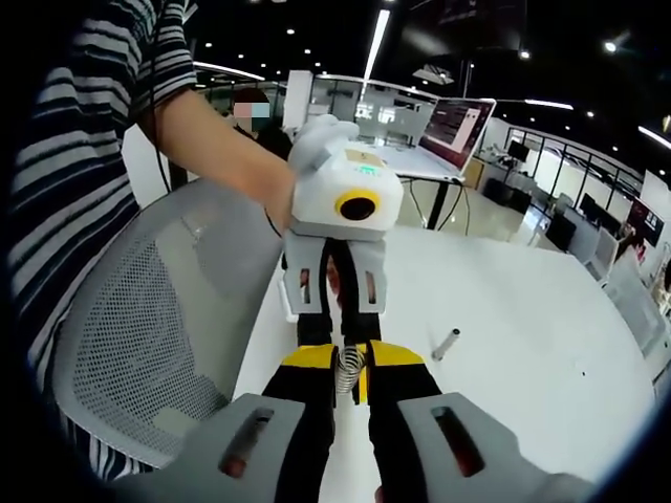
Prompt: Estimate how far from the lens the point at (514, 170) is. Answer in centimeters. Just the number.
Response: 356.0

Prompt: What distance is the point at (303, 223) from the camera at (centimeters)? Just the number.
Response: 15.4

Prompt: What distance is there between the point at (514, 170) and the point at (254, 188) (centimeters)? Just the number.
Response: 534.2

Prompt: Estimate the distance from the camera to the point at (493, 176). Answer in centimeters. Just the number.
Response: 384.9

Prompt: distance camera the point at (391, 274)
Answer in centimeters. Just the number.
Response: 39.4

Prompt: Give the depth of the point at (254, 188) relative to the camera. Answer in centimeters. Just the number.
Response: 21.0

